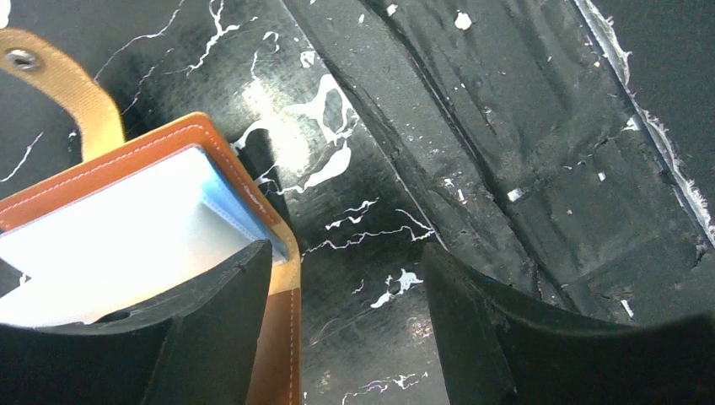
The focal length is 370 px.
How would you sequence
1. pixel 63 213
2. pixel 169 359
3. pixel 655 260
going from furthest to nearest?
pixel 655 260 > pixel 63 213 > pixel 169 359

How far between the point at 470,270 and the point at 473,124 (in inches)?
3.06

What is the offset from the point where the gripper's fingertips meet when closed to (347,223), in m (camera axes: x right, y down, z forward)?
(0.001, -0.010, 0.020)

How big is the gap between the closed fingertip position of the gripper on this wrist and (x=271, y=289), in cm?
3.7

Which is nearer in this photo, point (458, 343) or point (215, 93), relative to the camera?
point (458, 343)

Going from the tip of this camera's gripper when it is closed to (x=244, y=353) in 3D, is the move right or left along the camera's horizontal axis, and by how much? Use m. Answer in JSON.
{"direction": "left", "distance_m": 0.031}

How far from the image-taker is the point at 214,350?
8.8 cm

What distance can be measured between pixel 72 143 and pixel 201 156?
0.093m

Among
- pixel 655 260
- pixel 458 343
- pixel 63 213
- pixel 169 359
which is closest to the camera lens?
pixel 169 359

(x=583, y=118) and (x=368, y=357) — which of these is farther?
(x=368, y=357)

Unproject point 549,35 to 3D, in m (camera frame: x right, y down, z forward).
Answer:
(0.082, -0.070, 0.149)

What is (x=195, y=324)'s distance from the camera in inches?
3.05

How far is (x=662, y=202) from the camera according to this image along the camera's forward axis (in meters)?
0.157

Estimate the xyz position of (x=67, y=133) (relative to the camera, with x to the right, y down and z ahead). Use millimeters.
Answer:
(-136, -35, 173)

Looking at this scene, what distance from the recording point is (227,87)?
162 millimetres

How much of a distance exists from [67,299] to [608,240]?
238mm

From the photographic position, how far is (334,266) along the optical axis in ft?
0.571

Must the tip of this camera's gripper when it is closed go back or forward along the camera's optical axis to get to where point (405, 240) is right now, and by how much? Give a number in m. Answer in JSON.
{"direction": "forward", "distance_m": 0.020}

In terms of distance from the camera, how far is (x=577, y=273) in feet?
0.554

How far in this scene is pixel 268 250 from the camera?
144mm

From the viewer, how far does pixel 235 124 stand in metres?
0.165

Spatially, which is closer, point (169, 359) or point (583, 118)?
point (169, 359)

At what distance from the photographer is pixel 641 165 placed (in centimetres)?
15.5

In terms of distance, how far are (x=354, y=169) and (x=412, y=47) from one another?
0.191 feet

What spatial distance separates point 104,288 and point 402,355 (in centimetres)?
13.8

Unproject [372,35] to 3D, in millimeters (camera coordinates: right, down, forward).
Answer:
(9, -74, 158)
